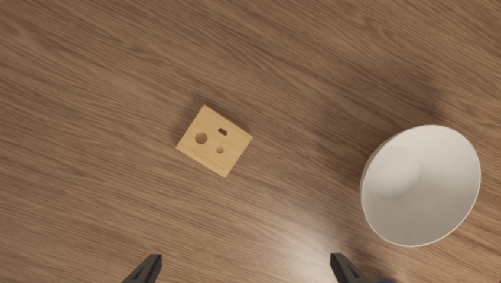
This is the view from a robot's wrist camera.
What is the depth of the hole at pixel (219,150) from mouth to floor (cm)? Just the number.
0.4

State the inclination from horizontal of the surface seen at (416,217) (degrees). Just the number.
56

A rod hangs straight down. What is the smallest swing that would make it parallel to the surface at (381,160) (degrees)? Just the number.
90

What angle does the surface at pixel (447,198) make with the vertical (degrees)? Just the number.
32

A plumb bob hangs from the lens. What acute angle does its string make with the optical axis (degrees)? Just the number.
14

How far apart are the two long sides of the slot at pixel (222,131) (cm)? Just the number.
0.6

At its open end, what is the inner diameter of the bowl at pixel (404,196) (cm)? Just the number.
16.4

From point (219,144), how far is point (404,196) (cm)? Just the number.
29.6

